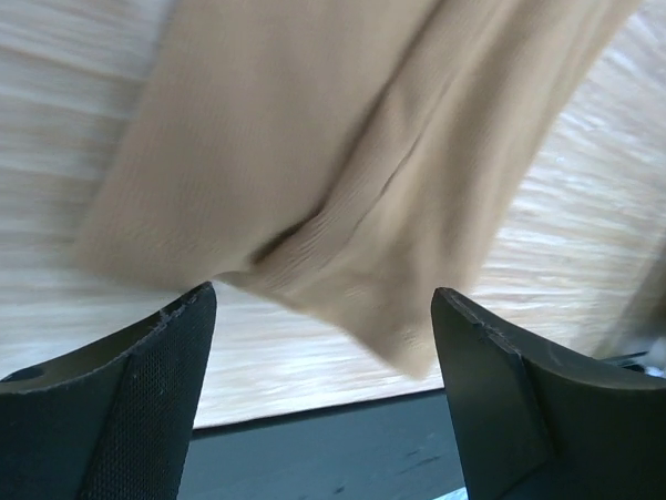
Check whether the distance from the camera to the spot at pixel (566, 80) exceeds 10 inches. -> No.
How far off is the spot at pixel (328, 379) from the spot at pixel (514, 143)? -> 5.4 inches.
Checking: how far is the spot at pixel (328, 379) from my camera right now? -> 8.1 inches.
